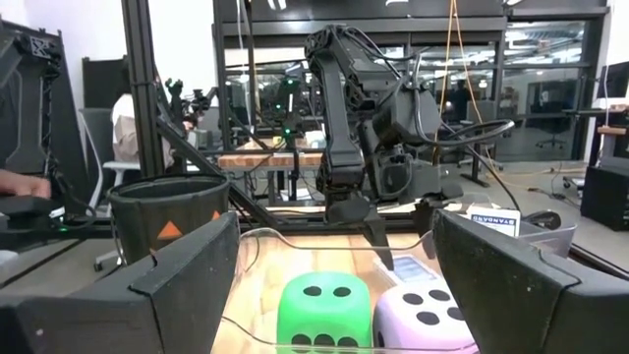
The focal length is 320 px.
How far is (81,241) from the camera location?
0.629m

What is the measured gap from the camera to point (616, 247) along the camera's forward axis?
2.197 metres

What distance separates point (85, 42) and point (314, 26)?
2.553 metres

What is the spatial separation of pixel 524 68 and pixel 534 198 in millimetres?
2057

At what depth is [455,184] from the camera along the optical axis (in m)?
0.444

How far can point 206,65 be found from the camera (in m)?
3.525

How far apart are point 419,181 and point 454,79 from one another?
417.7cm

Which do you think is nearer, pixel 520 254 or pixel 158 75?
pixel 520 254

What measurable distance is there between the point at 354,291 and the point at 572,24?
5.477m

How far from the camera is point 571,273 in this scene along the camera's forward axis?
0.206ft

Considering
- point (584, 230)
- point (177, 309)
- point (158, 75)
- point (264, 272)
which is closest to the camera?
point (177, 309)

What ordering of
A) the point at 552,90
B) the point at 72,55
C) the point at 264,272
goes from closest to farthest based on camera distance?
the point at 264,272 < the point at 72,55 < the point at 552,90

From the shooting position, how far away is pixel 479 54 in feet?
13.154

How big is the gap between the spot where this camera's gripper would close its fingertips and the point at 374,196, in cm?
33.4

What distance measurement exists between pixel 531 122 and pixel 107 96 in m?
5.376

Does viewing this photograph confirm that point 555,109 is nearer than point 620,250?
No

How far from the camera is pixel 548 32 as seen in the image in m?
4.155

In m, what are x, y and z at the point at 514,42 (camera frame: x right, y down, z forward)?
(2.677, -1.735, 4.194)

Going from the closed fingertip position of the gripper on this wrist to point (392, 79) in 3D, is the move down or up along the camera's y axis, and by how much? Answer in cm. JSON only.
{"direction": "up", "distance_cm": 15.3}

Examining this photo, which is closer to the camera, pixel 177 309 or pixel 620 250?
pixel 177 309

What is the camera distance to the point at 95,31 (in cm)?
345.2

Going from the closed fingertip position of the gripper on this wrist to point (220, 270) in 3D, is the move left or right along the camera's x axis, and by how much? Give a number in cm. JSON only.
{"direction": "left", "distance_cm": 3.6}

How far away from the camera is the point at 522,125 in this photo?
14.550 ft

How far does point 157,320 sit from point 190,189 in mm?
529

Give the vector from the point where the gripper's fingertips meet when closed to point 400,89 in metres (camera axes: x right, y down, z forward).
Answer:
(0.093, -0.118, 0.269)

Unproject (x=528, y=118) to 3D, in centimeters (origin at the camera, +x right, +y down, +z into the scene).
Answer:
(300.4, -76.7, 441.1)

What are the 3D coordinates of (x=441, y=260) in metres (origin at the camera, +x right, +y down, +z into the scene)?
(0.041, 0.027, 0.101)
